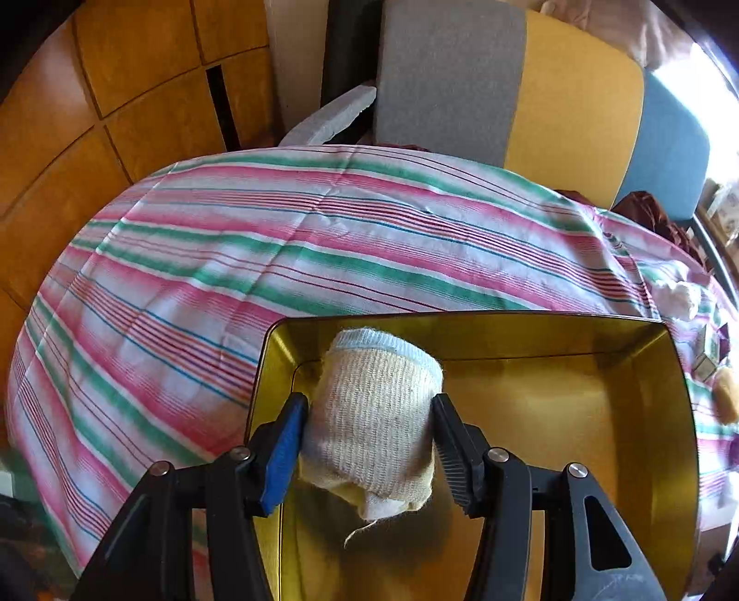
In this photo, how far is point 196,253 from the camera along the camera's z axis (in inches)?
9.40

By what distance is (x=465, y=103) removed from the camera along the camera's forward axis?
544 millimetres

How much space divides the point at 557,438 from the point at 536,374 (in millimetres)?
47

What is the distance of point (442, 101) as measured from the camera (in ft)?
1.844

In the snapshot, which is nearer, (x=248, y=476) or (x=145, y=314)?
(x=248, y=476)

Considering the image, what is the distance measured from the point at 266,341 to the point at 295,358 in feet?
0.099

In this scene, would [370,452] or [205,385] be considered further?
[205,385]

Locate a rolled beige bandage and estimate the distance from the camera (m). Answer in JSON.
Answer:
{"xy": [374, 415], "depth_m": 0.100}

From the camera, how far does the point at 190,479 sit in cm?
6.5

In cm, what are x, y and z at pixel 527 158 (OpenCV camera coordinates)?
(43.7, -45.2, 59.1)

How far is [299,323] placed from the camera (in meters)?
0.138

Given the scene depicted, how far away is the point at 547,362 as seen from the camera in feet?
0.559

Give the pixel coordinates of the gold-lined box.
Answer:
[647, 415]

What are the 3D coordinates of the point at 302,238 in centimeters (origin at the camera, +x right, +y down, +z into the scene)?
(-5.7, -7.5, 23.8)

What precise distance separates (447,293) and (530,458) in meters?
0.130

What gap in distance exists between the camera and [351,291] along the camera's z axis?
207mm

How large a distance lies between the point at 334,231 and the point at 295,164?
137 mm

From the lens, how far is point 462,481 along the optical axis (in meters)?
0.071

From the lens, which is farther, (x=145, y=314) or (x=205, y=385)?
(x=145, y=314)
